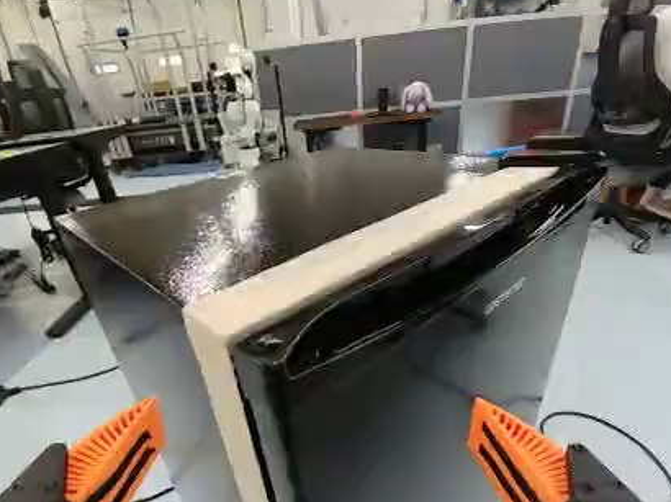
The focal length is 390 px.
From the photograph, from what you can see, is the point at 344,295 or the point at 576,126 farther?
the point at 576,126

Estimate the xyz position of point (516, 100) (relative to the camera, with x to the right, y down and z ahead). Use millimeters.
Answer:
(1536, -1247, 3688)

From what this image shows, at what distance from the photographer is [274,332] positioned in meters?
0.20

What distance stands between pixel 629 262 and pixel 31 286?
333.5cm

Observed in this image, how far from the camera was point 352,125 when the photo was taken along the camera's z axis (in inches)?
122.88

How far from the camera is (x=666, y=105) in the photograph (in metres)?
2.02

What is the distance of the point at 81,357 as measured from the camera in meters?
1.54

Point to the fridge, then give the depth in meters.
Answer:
(431, 457), 0.324 meters

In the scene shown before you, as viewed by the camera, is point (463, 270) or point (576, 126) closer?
point (463, 270)

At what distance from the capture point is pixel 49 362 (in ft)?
4.98

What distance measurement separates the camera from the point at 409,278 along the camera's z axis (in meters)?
0.26

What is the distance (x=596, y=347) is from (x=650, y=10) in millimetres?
1568

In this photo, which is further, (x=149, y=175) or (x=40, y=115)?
(x=149, y=175)

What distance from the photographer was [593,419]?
1.11 metres

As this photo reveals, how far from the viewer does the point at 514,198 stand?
37.7 cm

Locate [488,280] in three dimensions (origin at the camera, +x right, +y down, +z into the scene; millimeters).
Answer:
(118, 24, 308)

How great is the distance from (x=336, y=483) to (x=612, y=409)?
1275mm

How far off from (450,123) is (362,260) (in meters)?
3.73
